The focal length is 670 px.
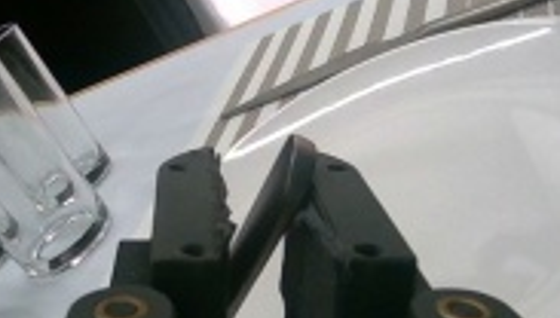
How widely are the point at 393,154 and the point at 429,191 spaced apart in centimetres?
3.2

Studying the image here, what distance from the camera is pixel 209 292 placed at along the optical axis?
0.08 metres

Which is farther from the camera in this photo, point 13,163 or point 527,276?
point 13,163

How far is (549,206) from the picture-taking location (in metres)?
0.21

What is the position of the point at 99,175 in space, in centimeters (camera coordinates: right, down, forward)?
(-11.6, 1.1, 41.6)

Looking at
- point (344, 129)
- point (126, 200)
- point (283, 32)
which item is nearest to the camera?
point (344, 129)

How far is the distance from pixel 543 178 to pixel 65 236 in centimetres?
22.6

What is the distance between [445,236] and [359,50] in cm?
17.1

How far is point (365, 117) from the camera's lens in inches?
11.79

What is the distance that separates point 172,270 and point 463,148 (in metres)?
0.20

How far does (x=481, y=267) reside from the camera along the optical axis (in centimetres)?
20.5

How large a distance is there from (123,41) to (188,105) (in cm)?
121.8

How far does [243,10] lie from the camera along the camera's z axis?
2065 mm

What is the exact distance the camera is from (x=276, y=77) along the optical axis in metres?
0.41

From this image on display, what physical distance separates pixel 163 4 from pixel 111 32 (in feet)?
1.45

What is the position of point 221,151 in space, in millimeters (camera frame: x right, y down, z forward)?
(-33, -4, 363)

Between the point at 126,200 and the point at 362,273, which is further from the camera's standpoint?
the point at 126,200

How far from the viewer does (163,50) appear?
63.01 inches

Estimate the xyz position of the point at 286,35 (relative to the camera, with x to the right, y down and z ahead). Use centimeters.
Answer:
(0.3, -8.4, 45.9)

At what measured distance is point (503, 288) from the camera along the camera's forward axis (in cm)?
19.5

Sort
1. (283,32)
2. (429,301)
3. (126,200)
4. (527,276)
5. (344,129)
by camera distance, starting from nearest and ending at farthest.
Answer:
(429,301), (527,276), (344,129), (126,200), (283,32)

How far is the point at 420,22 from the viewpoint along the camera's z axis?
367mm

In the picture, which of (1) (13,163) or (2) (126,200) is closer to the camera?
(1) (13,163)
